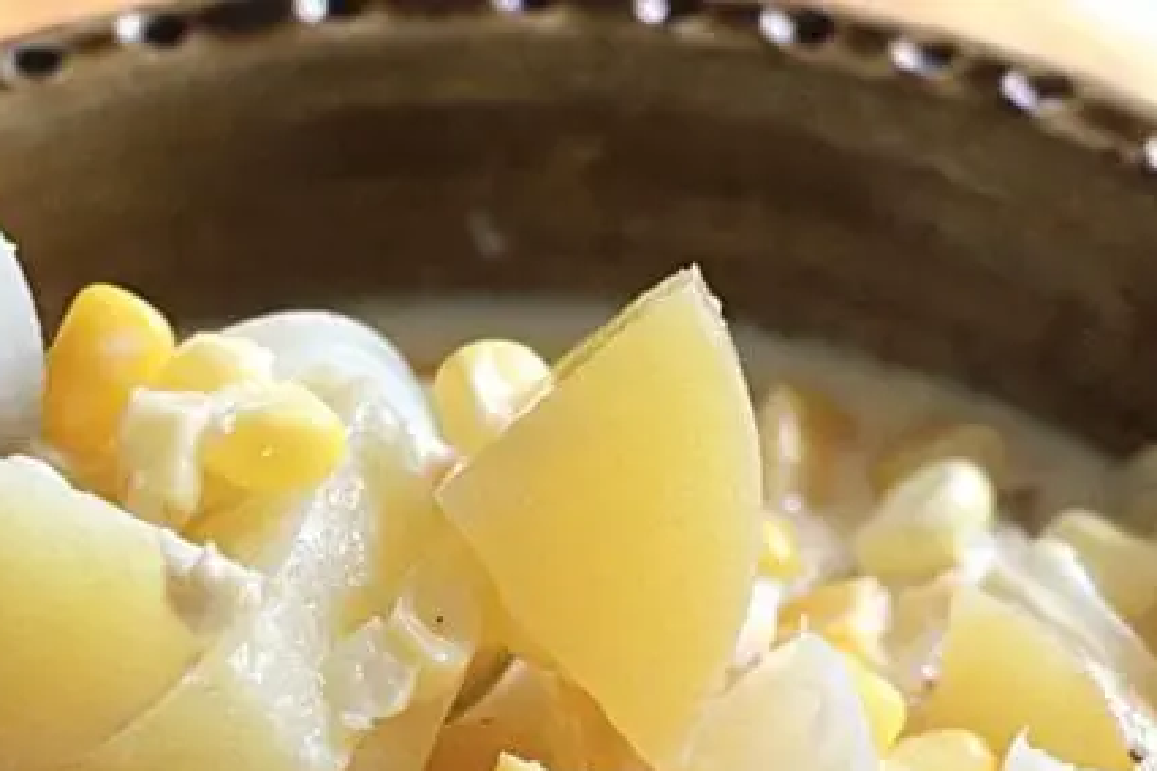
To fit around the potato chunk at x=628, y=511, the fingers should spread 1.8 centimeters.
